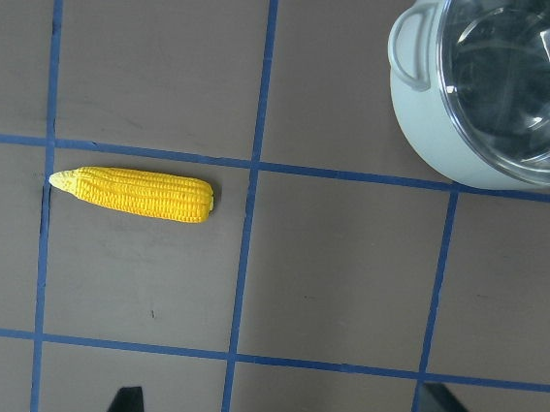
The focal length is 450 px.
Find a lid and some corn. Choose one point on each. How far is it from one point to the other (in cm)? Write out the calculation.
Lid: pixel (493, 41), depth ≈ 46.8 cm
Corn: pixel (133, 191), depth ≈ 48.6 cm
Offset in the image plane ≈ 41.2 cm
Depth offset = 48.6 − 46.8 = 1.8 cm
Total distance = √(offset in the image plane² + depth offset²) = √(41.2² + 1.8²) = 41.2 cm
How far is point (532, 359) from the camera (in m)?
0.561
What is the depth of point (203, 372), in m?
0.562
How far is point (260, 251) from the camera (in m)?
0.542
